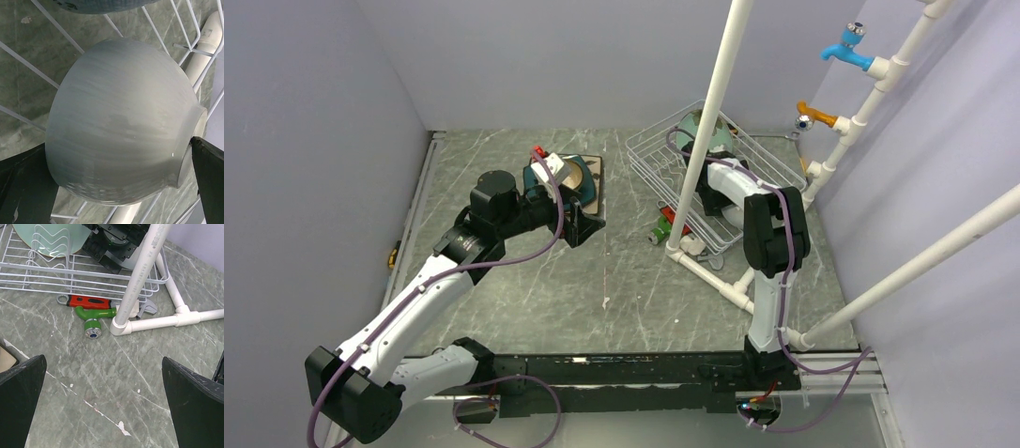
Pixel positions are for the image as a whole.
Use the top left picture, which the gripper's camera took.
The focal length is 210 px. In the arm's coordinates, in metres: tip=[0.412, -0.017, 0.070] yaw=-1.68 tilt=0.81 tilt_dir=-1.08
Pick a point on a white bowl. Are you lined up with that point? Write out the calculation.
White bowl: at (120, 115)
Going straight down, the gripper lands at: (128, 140)
Offset right in the picture ~ -0.025 m
Offset up in the picture ~ 0.037 m
Picture right, in the arm's axes = (cos(yaw), sin(yaw)) = (cos(-1.68), sin(-1.68)) = (-0.109, -0.994)
Picture up, in the arm's axes = (-sin(yaw), cos(yaw)) = (0.994, -0.109)
Move = offset right * picture right + offset up * picture up = -0.025 * (-0.109, -0.994) + 0.037 * (0.994, -0.109) = (0.040, 0.021) m
New position = tip + move = (0.412, -0.017) + (0.040, 0.021) = (0.452, 0.004) m
Length of the move = sqrt(0.040**2 + 0.021**2) = 0.045 m
Lined up (within 0.02 m)? 0.045 >= 0.02, so no
